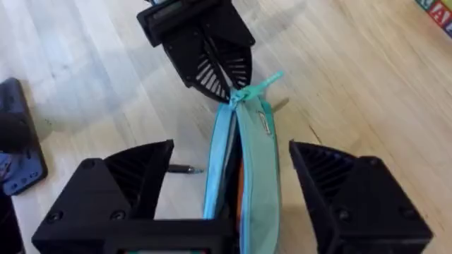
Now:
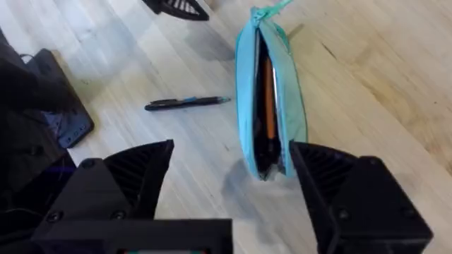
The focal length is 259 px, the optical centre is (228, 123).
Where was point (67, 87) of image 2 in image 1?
[27, 125]
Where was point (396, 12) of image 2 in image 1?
[391, 106]
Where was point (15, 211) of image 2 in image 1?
out of view
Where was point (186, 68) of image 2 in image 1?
[160, 126]
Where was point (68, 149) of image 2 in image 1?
[13, 197]
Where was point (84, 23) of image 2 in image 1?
[62, 58]
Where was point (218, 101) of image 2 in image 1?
[189, 171]
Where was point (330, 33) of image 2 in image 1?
[319, 116]
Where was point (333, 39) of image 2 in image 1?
[322, 123]
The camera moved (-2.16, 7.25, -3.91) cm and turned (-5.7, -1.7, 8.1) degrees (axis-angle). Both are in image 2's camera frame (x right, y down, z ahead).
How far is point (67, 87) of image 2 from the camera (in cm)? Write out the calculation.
Match in image 1: (27, 125)
Lens distortion: small
Without the rotation = (27, 125) rotated by (5.7, 1.7, -8.1) degrees = (40, 127)
Disparity in y = 127 − 87 = 40 px
Pixels from centre = 127 − 123 = 4 px
Depth = (focal length × move down − pixels from centre × move ahead) / disparity = (259 × 7.25 − 4 × (-3.91)) / 40 = (1877.75 − (-15.64)) / 40 = 1893.39 / 40 = 47.3 cm
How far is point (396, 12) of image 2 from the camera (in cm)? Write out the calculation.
Match in image 1: (391, 106)
Lens distortion: small
Without the rotation = (391, 106) rotated by (5.7, 1.7, -8.1) degrees = (399, 55)
Disparity in y = 55 − 12 = 43 px
Pixels from centre = 55 − 123 = -68 px
Depth = (focal length × move down − pixels from centre × move ahead) / disparity = (259 × 7.25 − (-68) × (-3.91)) / 43 = (1877.75 − 265.88) / 43 = 1611.87 / 43 = 37.5 cm
